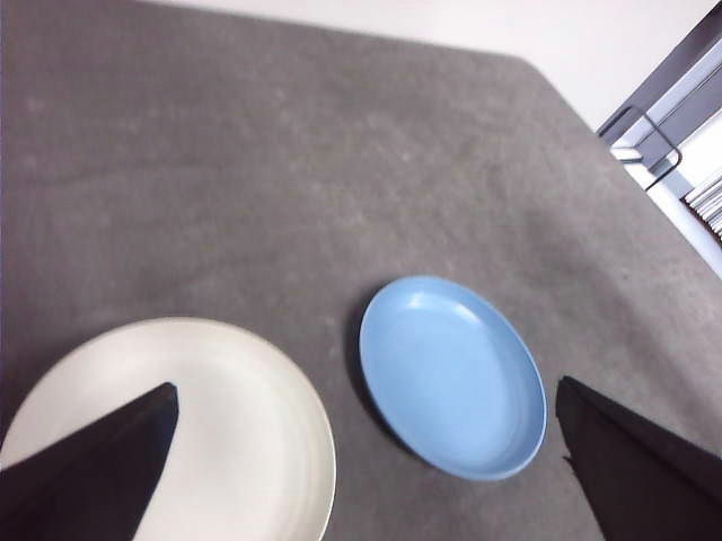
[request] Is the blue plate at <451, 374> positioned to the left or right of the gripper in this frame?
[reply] right
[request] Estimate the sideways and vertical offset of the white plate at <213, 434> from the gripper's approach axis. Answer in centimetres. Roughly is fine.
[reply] left 11cm, down 17cm
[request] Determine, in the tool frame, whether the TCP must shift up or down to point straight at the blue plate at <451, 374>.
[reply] down
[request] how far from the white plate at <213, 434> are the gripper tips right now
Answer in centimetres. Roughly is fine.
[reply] about 28cm
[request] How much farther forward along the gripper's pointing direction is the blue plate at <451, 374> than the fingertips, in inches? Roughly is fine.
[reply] about 13in
